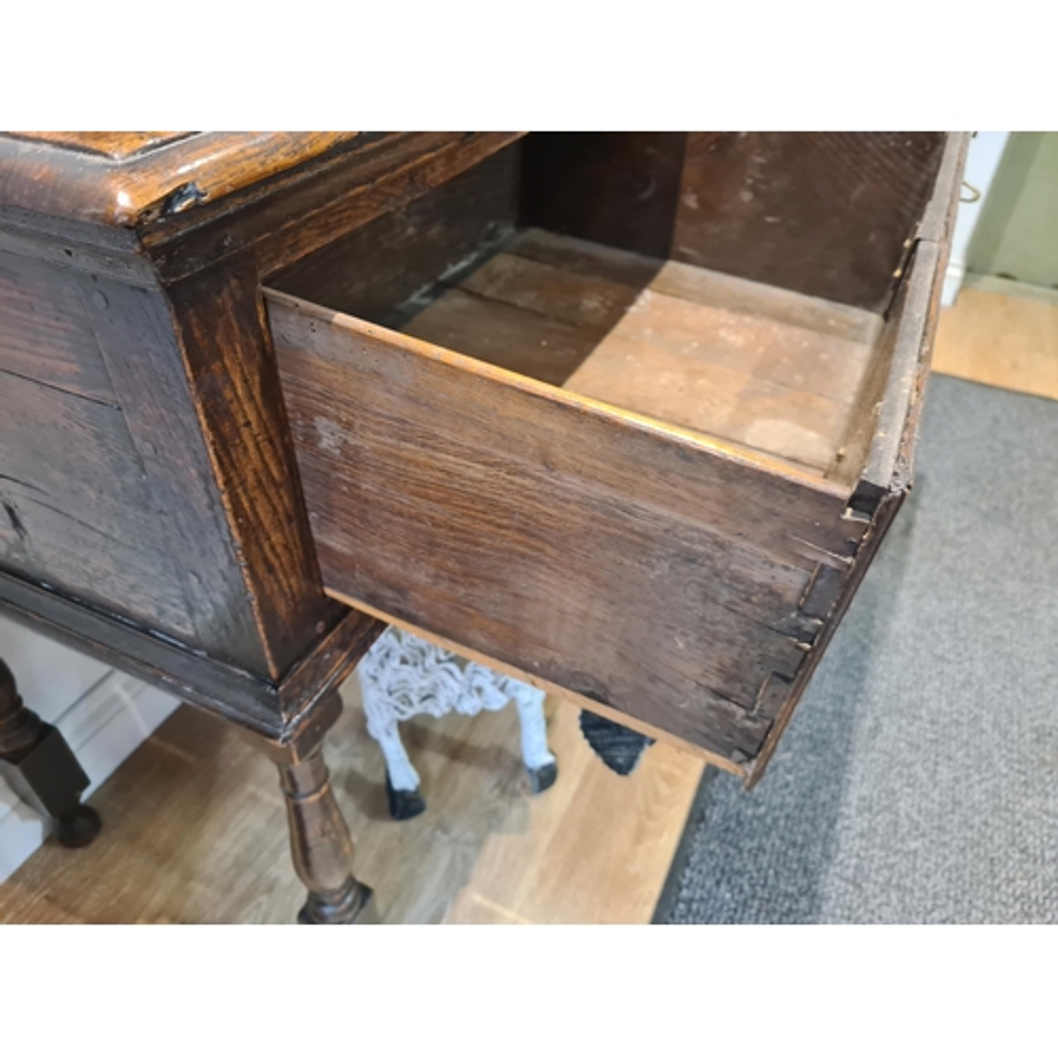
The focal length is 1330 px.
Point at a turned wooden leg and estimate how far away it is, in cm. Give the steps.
Position in the image: (320, 828)
Opposite edges: (322, 703), (337, 923)
Span in pixels = √((337 − 322)² + (923 − 703)²) = 221 px
True span ≈ 18.0 cm
Distance = focal length × true span / span in pixels = 1330 × 18.0 / 221 = 108.3 cm
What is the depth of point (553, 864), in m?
1.447
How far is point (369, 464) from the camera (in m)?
0.855
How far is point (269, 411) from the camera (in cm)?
84.6
